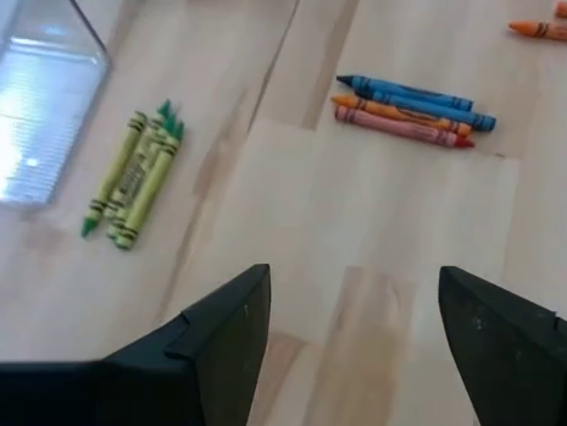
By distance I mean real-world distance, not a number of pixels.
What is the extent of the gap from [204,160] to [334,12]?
146mm

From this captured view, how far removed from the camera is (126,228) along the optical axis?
26.0 centimetres

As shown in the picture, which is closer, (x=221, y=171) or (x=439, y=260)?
(x=439, y=260)

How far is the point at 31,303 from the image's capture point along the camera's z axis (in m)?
0.262

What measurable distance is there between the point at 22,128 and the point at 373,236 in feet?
0.865

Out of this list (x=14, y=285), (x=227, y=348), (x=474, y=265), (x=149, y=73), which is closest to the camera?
(x=227, y=348)

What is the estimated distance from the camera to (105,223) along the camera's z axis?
0.882 feet

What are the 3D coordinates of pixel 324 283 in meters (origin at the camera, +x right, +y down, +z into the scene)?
(0.025, 0.042, 0.233)

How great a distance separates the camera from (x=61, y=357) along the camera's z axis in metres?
0.248

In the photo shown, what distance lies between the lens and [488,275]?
0.217m

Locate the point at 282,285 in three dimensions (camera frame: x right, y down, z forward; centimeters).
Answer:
(0.0, 4.3, 23.7)

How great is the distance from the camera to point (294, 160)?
0.851ft

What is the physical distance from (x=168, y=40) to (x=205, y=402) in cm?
30.0

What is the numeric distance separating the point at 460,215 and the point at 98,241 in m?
0.230

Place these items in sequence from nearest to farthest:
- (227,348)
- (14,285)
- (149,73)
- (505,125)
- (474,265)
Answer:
1. (227,348)
2. (474,265)
3. (505,125)
4. (14,285)
5. (149,73)

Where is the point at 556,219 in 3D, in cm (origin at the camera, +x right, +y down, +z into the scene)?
(16.2, 0.4, 21.9)

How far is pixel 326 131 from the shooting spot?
0.858 feet

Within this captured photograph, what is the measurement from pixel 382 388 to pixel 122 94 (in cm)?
26.4

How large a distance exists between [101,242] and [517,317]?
25.3 centimetres

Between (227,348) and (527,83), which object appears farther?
(527,83)

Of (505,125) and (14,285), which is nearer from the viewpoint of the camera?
(505,125)

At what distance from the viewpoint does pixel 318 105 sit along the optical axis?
0.268 meters

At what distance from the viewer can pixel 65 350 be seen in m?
0.249
